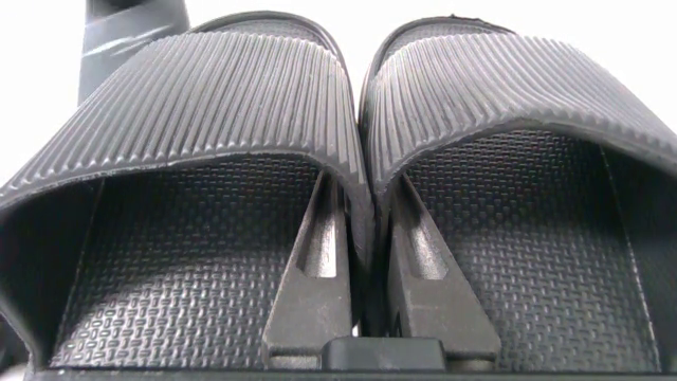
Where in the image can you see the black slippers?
[360, 159]

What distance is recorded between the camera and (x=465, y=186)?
0.124 metres
